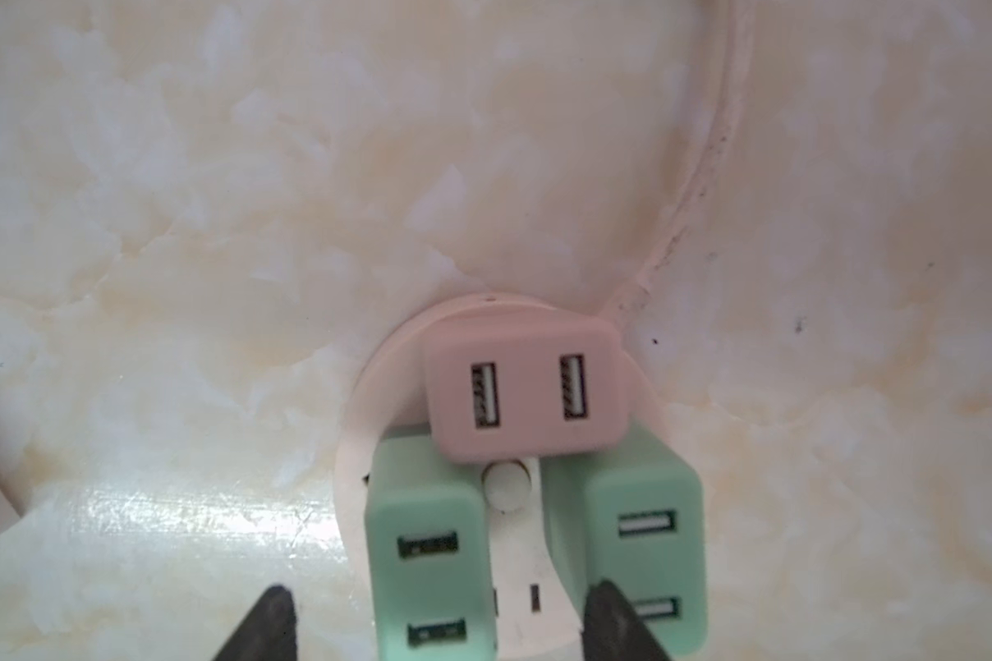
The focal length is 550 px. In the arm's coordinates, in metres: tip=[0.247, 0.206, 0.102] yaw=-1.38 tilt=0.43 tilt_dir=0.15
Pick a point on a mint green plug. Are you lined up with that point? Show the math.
Mint green plug: at (426, 529)
Spot straight below the gripper: (435, 560)
Offset right in the picture ~ -0.002 m
Offset up in the picture ~ 0.006 m
Picture right, in the arm's axes = (cos(yaw), sin(yaw)) = (cos(-1.38), sin(-1.38)) = (0.190, -0.982)
Picture up, in the arm's axes = (-sin(yaw), cos(yaw)) = (0.982, 0.190)
Move = offset right * picture right + offset up * picture up = -0.002 * (0.190, -0.982) + 0.006 * (0.982, 0.190) = (0.006, 0.003) m
Goal = tip + move = (0.247, 0.206) + (0.006, 0.003) = (0.253, 0.209) m
Distance to move = sqrt(0.006**2 + 0.003**2) = 0.007 m
Lined up (within 0.02 m)? 0.007 < 0.02, so yes
